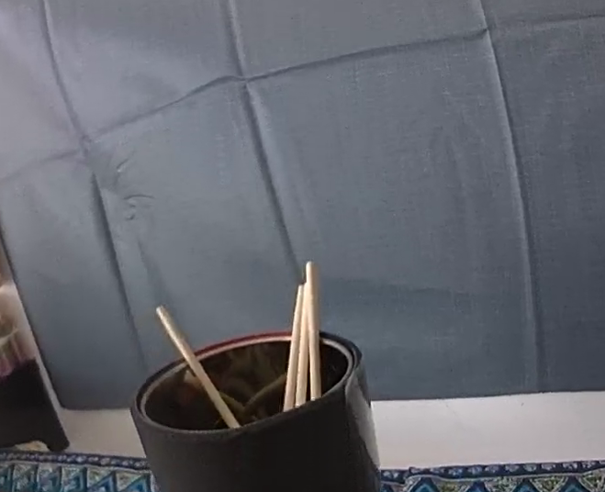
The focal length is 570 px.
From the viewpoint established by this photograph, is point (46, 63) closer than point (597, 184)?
No

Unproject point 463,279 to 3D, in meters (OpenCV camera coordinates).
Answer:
(0.133, 0.024, 0.455)

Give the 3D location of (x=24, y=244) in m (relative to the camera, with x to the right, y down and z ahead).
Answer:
(-0.332, -0.013, 0.625)

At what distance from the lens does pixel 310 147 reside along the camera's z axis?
472 millimetres

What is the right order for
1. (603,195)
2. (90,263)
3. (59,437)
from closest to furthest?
(603,195)
(90,263)
(59,437)

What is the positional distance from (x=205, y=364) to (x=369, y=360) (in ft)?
0.82

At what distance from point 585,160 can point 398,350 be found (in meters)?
0.23

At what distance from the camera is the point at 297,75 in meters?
0.46

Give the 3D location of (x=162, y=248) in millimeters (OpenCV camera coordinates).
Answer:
(-138, 0, 551)

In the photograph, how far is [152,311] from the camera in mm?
578

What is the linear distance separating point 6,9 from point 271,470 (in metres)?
0.60

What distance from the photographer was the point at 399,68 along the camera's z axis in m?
0.43

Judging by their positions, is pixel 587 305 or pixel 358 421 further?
pixel 587 305

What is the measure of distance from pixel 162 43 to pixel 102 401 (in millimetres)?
426

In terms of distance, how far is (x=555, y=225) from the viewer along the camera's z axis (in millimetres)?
417

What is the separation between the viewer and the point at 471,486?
36.4 cm

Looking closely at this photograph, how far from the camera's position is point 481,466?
386 millimetres

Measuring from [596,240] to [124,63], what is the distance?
0.45 m

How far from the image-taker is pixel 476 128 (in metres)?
0.42

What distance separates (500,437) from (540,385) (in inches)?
2.30

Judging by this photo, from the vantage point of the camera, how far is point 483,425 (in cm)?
46.8

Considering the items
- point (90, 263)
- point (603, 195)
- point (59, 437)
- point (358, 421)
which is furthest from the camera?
point (59, 437)
